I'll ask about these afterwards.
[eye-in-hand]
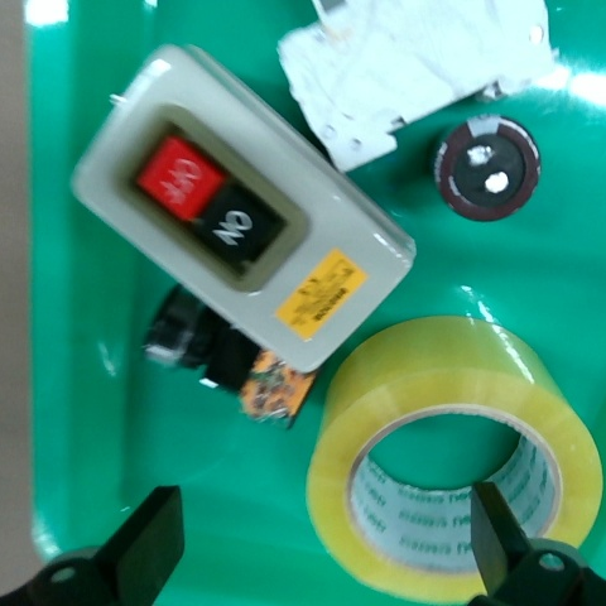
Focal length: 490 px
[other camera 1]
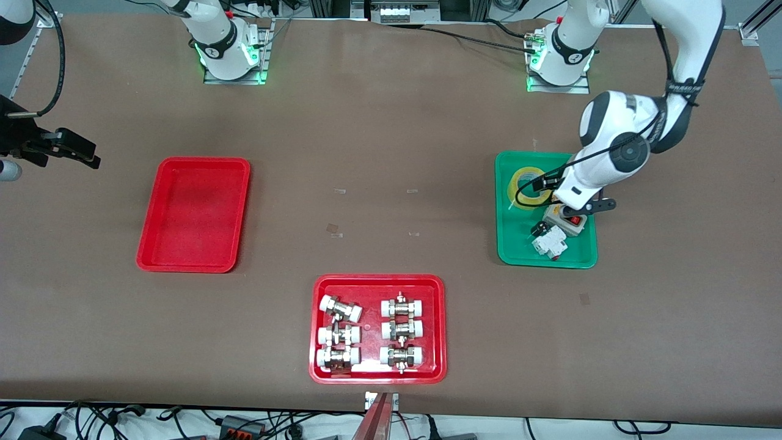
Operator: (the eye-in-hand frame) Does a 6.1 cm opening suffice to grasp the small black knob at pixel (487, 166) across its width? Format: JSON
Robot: {"answer": true}
